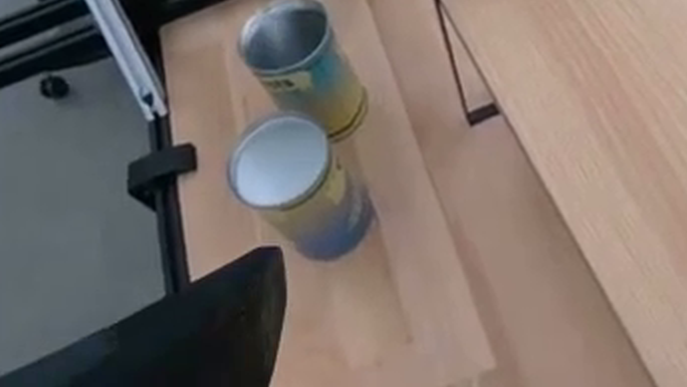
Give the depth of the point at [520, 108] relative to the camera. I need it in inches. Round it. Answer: That's 12 inches.
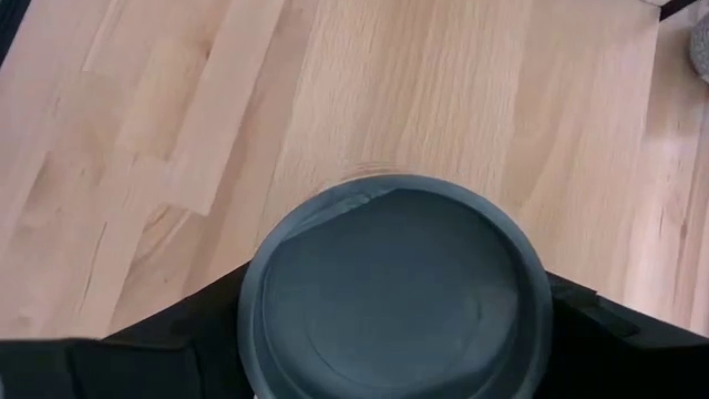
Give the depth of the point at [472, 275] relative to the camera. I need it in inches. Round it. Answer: That's 3 inches.
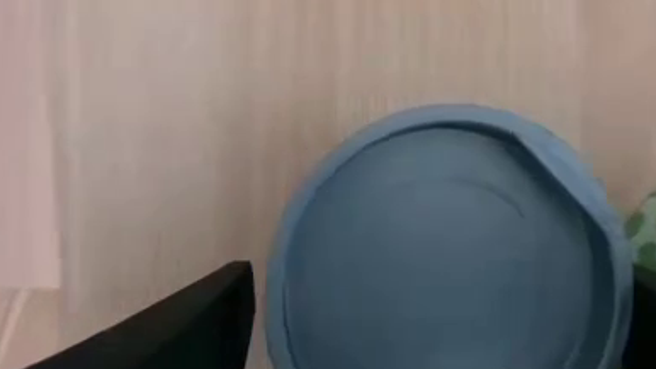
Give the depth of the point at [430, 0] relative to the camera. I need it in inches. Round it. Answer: That's 5 inches.
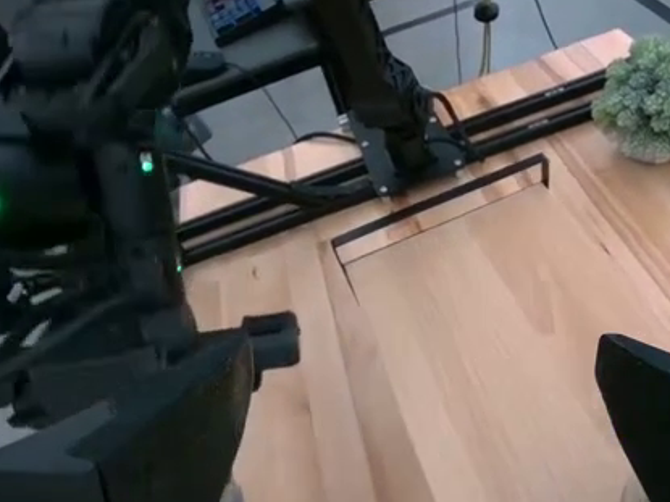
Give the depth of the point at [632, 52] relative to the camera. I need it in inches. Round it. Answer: That's 23 inches.
